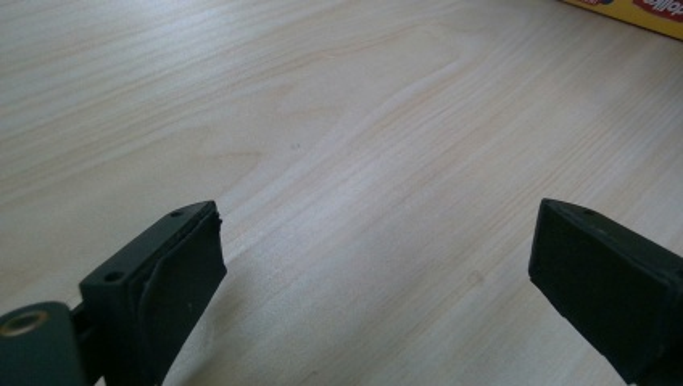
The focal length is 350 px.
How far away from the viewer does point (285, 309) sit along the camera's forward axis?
11.5 cm

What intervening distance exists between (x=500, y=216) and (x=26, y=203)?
0.173m

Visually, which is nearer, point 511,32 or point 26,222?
point 26,222

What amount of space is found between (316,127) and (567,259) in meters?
0.101

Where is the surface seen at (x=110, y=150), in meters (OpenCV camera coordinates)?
(-0.086, -0.016, 0.129)

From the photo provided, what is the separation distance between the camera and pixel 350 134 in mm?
148

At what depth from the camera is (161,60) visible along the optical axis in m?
0.150

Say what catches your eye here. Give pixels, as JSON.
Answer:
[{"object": "box", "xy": [637, 10]}]

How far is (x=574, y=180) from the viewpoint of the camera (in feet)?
0.513

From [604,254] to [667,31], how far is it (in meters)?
0.232

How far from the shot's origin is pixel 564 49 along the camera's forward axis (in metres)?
0.196

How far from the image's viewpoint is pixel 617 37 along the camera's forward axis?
0.209m

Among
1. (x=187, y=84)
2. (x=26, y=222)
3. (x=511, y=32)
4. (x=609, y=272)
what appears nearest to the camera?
(x=609, y=272)

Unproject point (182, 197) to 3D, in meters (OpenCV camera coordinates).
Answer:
(-0.057, 0.001, 0.126)

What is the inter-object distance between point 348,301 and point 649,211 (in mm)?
143

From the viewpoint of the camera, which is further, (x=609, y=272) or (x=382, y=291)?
(x=382, y=291)

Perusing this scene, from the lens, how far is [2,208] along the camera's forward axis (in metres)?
0.116

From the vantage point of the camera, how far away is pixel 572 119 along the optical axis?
0.173m
